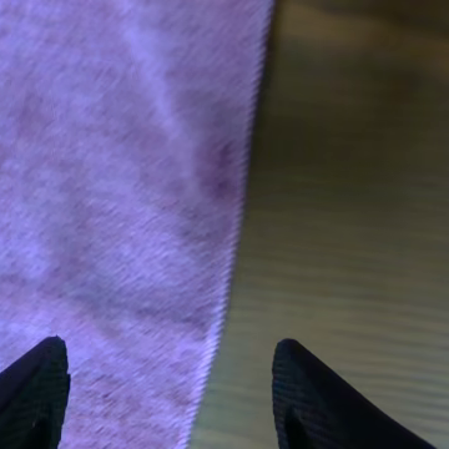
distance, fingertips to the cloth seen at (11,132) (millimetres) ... 112
